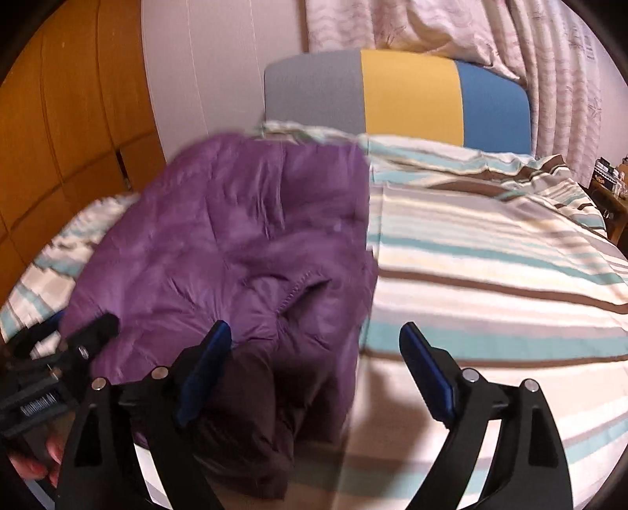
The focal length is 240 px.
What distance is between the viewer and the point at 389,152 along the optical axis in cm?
72.1

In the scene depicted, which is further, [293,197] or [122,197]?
[122,197]

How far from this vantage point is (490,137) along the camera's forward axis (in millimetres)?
667

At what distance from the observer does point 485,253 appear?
0.729 feet

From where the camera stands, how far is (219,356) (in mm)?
90

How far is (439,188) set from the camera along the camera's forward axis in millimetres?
354

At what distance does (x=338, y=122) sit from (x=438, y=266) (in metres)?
0.774

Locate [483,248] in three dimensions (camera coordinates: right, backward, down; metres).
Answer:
(0.195, -0.227, -0.018)

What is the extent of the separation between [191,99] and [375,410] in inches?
65.88

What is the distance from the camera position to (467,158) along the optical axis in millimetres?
694

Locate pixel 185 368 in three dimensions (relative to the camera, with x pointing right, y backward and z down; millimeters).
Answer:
(-44, -70, 36)

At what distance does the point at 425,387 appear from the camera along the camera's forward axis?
7.7 centimetres

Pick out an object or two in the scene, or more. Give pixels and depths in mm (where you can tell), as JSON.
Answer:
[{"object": "jacket", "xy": [234, 243]}, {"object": "striped duvet", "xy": [490, 275], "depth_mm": 199}]

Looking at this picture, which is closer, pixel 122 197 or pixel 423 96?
pixel 122 197

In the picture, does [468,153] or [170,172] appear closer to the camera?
[170,172]

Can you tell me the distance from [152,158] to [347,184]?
172.2 cm

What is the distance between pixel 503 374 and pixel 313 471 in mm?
148

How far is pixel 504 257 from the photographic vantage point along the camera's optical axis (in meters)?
0.214
